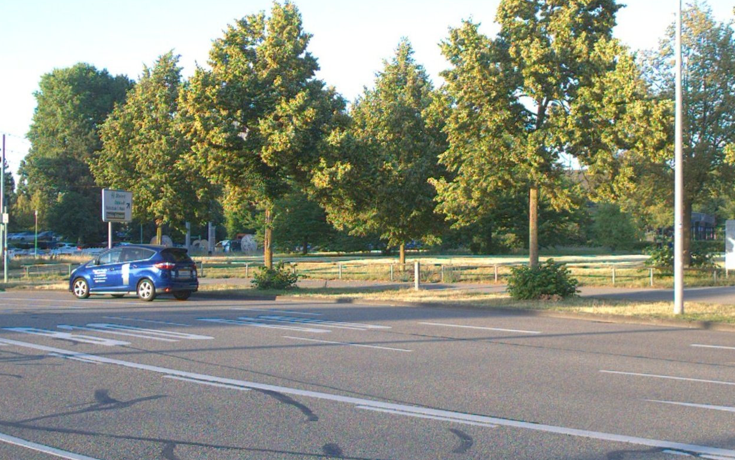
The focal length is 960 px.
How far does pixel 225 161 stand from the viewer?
107 ft

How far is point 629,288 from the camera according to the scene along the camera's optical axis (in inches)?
1214

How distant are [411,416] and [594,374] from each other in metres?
4.08

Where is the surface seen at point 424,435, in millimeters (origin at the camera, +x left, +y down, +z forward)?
(-475, 1632, 8005)

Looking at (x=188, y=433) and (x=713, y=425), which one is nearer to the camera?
(x=188, y=433)

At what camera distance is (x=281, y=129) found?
31.1 m

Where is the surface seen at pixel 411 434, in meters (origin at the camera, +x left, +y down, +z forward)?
(-0.36, 1.61, 7.92)

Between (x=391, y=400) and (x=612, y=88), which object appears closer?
(x=391, y=400)

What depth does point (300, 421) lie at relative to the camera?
8523 mm

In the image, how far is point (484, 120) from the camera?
1004 inches

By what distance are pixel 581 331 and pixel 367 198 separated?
49.4ft

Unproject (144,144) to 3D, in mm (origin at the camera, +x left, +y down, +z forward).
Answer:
(10601, -3881, 44973)

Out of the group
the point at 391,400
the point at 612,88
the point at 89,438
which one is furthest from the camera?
the point at 612,88

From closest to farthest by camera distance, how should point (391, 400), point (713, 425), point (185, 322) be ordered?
point (713, 425) < point (391, 400) < point (185, 322)

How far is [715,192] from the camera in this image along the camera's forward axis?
1281 inches

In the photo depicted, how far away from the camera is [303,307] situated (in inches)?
987

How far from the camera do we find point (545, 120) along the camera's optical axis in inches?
1024

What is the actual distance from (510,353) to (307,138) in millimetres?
18465

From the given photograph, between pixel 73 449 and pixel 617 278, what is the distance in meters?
28.9

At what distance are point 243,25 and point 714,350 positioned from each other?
72.8 ft

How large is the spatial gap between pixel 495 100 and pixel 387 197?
1353 centimetres

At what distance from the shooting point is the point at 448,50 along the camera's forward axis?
24752mm

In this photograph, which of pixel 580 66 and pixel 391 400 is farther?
pixel 580 66
